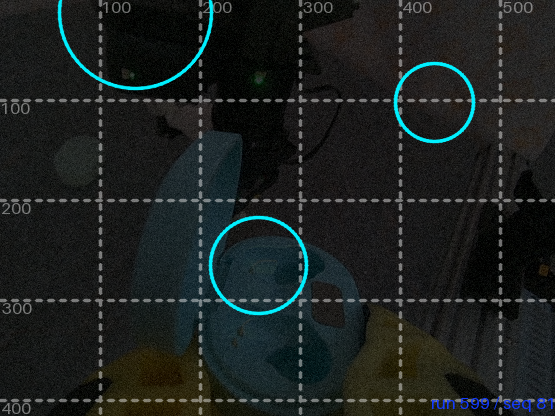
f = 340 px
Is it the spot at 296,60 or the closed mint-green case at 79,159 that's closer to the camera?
spot at 296,60
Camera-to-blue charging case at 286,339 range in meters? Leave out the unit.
0.081
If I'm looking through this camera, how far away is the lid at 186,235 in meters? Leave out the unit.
0.056
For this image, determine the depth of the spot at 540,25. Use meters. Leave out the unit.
0.558
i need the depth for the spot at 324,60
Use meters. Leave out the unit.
0.695
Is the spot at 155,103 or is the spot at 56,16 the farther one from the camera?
spot at 56,16
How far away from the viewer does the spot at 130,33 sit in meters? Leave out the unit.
0.211
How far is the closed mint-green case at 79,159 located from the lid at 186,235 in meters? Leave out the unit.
0.357
